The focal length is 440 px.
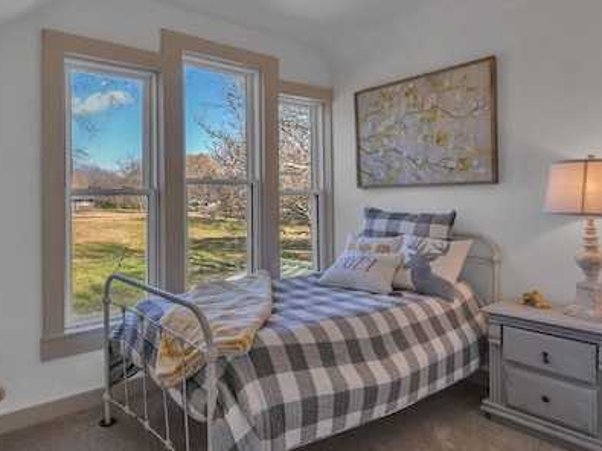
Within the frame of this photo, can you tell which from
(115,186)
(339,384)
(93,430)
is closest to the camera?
(339,384)

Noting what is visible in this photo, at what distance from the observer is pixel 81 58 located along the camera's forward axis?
2.44 metres

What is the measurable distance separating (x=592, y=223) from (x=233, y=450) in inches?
81.8

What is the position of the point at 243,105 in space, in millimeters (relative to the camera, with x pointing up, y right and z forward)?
(950, -469, 3365)

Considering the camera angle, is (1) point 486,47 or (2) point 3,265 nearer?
(2) point 3,265

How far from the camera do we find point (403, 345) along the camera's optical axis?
88.1 inches

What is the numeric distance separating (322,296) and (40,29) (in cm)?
223

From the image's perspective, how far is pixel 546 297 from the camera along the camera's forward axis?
2.86 m

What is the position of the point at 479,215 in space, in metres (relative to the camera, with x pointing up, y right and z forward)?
(0.08, 1.16, 3.12)

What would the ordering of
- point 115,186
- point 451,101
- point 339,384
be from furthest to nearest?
point 451,101 > point 115,186 > point 339,384

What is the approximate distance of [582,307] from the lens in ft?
8.06

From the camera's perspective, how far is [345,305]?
2.39 m

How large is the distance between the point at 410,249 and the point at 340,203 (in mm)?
1043

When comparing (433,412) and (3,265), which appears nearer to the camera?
(3,265)

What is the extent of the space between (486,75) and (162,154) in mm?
2173

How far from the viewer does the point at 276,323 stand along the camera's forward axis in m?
2.00

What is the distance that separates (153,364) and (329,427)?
0.83m

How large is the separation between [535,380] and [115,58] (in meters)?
2.95

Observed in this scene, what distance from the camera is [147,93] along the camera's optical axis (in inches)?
109

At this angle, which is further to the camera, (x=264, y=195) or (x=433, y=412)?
(x=264, y=195)

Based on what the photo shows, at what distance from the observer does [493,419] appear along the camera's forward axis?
2637 mm

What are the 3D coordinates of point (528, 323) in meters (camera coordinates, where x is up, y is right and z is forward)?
(-0.50, 1.14, 2.49)

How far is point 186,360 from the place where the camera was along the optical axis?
1726mm
